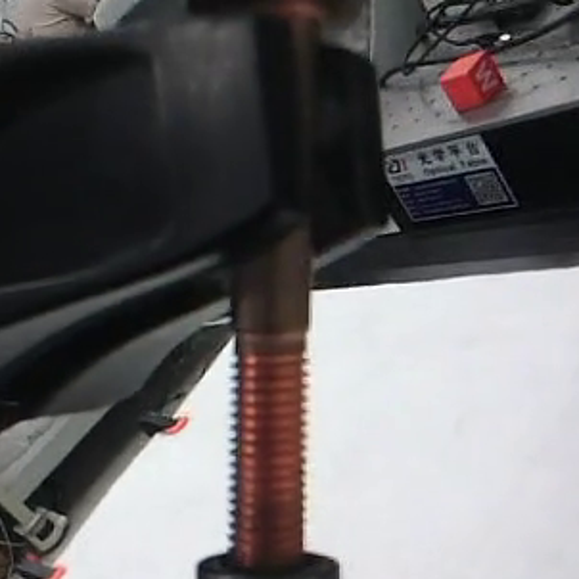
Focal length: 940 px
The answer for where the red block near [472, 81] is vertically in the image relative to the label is up.
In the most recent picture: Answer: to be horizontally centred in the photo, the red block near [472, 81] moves left.
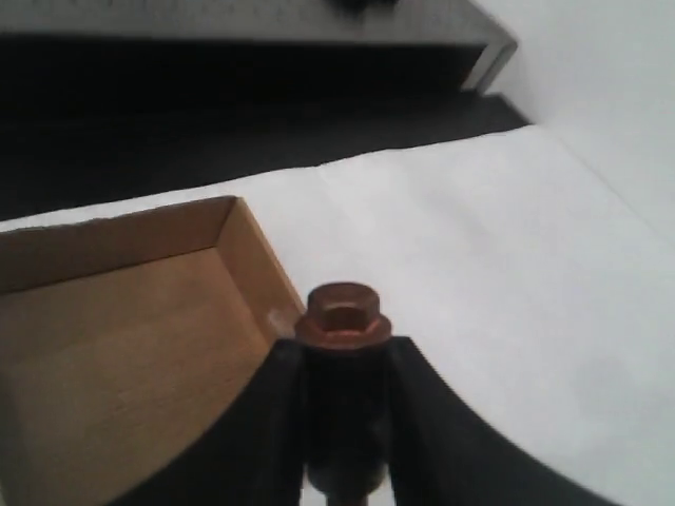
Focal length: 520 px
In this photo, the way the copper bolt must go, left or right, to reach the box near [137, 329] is left.
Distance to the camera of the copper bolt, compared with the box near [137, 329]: closer.
